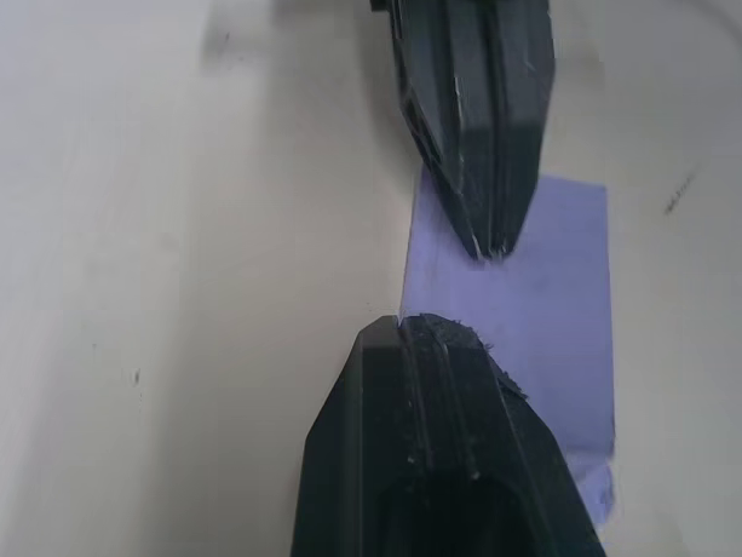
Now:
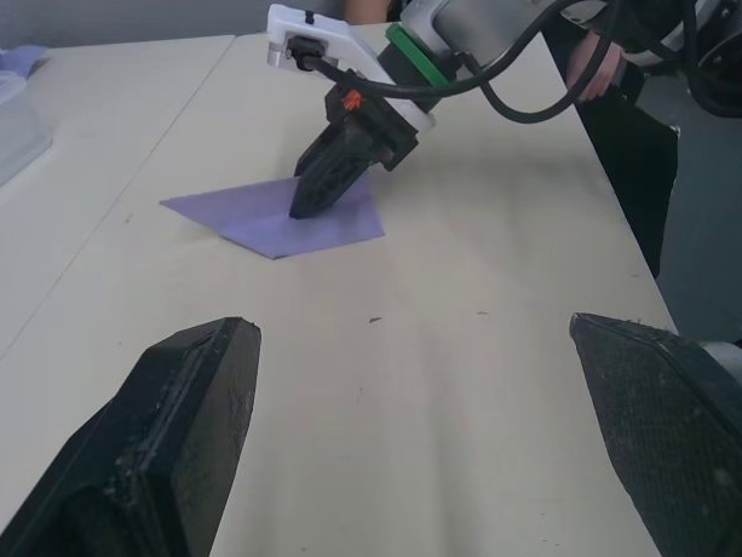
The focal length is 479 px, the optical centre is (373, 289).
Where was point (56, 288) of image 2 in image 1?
out of view
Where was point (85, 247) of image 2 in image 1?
out of view
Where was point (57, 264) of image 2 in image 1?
out of view
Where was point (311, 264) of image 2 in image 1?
out of view
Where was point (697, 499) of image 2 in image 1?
on the gripper
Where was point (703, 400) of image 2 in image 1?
on the gripper
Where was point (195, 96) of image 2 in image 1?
out of view
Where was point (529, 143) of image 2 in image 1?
out of view
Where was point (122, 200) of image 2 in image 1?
out of view
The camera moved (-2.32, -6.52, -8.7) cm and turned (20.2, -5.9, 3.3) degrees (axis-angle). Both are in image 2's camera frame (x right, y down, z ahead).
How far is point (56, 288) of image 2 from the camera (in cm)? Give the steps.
Same point in image 1: out of view, so can't triangulate
Estimated depth ~ 31.0 cm
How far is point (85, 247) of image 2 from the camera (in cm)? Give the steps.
Same point in image 1: out of view, so can't triangulate
Estimated depth ~ 33.8 cm
